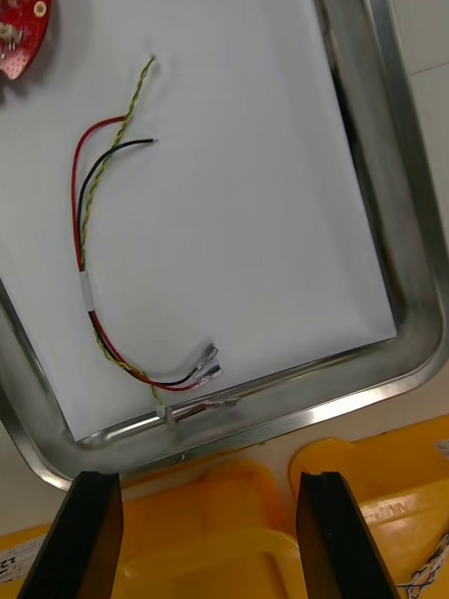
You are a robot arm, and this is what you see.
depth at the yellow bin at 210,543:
20.3 cm
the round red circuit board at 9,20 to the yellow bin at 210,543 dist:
27.6 cm
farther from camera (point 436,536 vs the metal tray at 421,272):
point 436,536
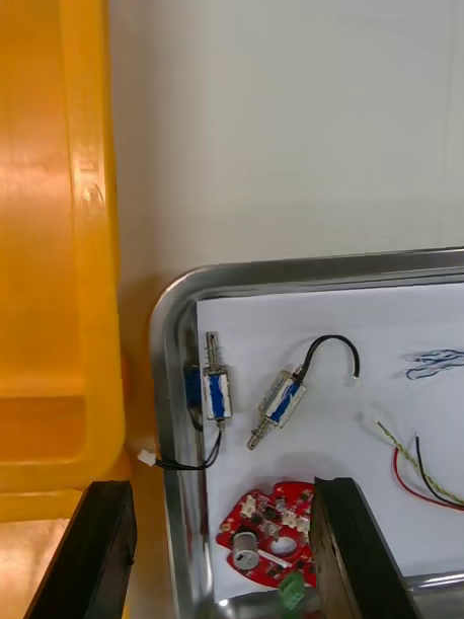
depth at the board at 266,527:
26.0 cm
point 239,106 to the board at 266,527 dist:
26.2 cm
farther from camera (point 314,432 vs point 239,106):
point 314,432
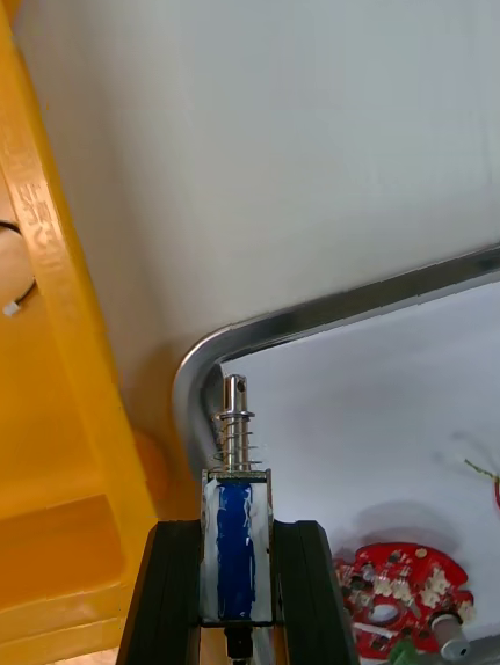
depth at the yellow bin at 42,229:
15.5 cm
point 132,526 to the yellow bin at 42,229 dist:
11.7 cm
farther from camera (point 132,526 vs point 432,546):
point 432,546
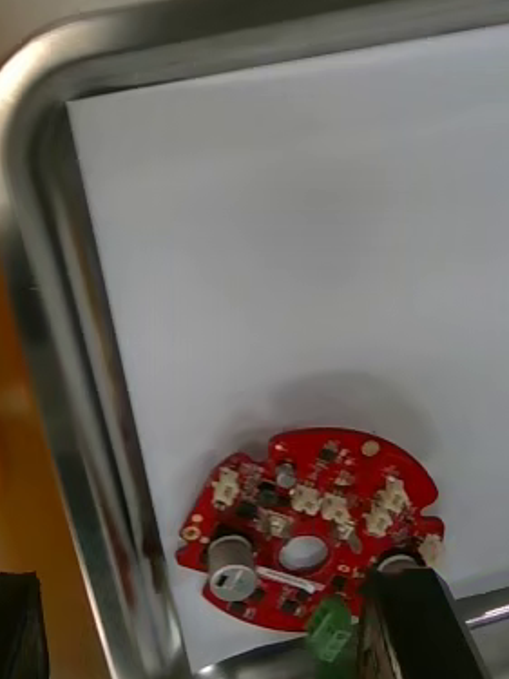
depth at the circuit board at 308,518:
25.8 cm
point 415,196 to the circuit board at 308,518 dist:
11.7 cm
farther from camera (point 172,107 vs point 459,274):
point 459,274
